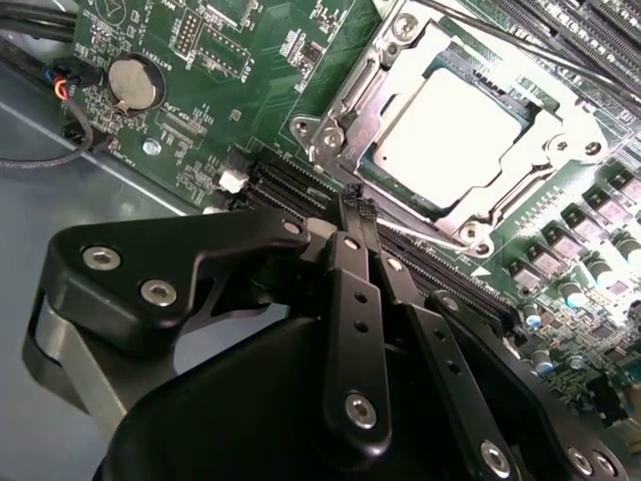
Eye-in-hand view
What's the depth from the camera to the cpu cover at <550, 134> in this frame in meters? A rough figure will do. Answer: Roughly 0.14 m
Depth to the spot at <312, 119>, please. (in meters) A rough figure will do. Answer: Roughly 0.16 m
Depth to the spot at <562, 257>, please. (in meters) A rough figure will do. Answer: Roughly 0.17 m
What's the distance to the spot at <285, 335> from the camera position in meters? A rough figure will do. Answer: Roughly 0.08 m
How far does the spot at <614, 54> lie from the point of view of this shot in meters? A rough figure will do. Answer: Roughly 0.13 m
